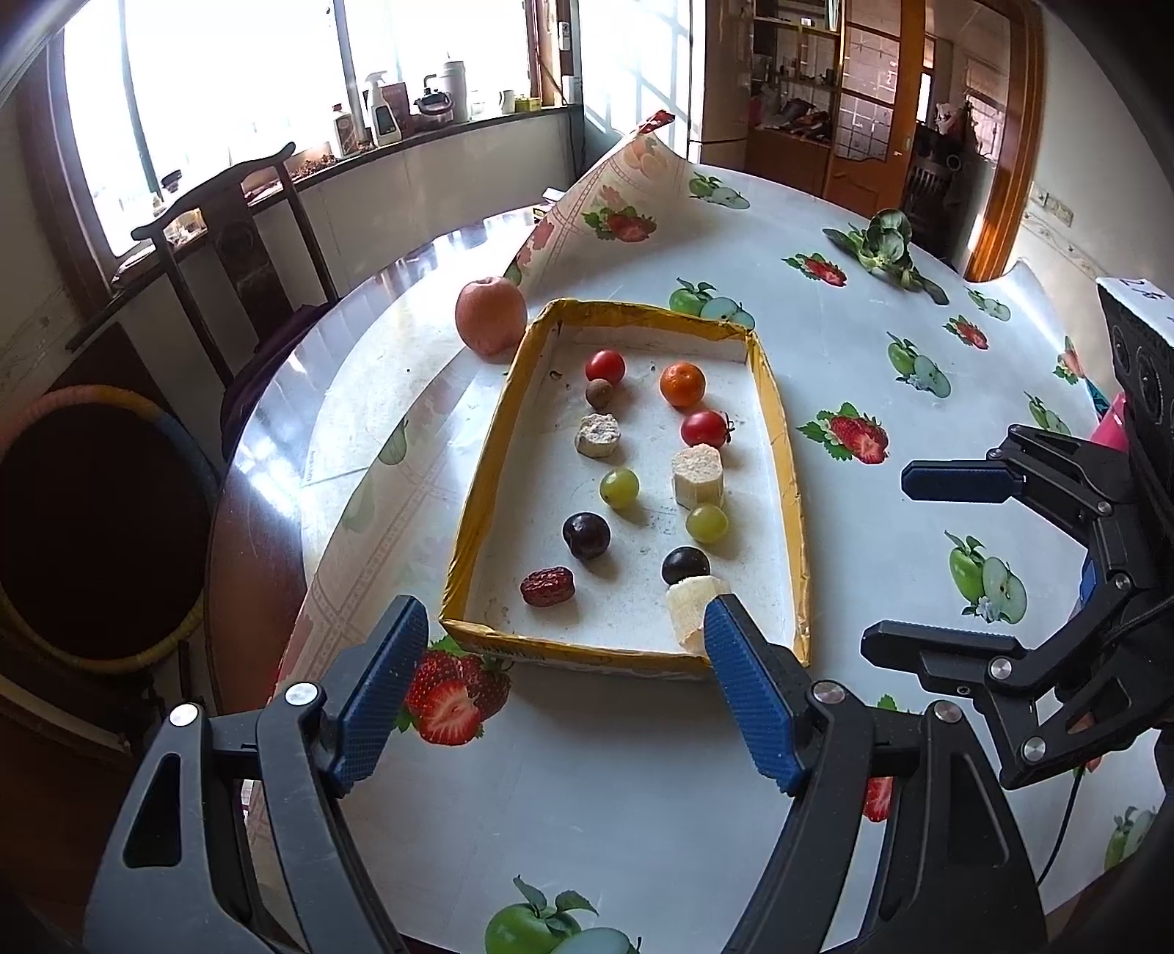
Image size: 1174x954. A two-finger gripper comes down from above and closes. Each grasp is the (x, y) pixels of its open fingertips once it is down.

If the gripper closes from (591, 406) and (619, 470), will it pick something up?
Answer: No

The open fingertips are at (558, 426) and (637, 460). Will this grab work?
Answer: Yes

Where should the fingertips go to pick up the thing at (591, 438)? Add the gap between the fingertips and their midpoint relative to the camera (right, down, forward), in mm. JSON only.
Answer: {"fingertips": [[558, 440], [633, 442]], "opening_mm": 54, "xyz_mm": [22, -29, 324]}

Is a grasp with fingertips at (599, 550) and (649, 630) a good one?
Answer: No

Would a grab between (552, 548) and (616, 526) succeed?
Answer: Yes

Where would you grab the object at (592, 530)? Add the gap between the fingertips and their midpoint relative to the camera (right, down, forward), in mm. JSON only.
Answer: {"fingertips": [[547, 542], [626, 543]], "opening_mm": 48, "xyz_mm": [13, 37, 269]}

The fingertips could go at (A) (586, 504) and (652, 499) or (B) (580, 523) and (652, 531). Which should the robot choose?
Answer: A

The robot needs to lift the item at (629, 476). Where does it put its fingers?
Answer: [[585, 492], [654, 499]]

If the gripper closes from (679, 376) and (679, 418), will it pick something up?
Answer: Yes

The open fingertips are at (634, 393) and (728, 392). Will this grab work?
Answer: Yes

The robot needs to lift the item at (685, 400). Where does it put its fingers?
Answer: [[644, 382], [721, 411]]

